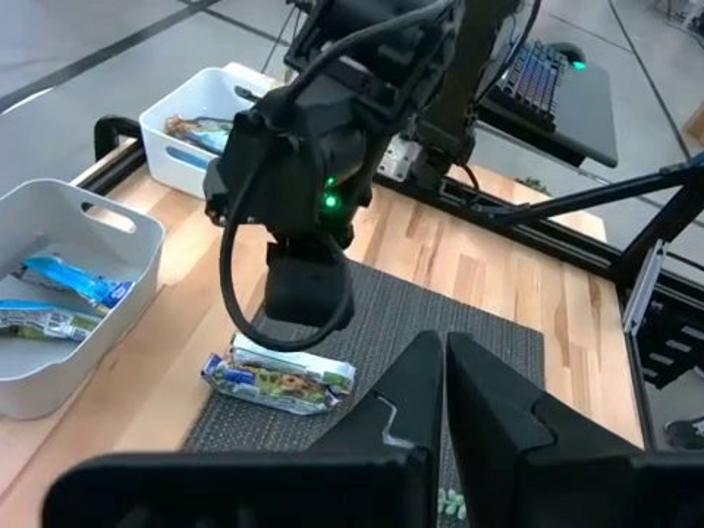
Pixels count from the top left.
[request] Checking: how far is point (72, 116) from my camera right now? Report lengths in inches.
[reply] 78 inches
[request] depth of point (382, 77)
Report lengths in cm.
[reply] 29 centimeters
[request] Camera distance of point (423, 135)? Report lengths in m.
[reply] 0.68 meters
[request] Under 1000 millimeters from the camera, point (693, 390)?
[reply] no
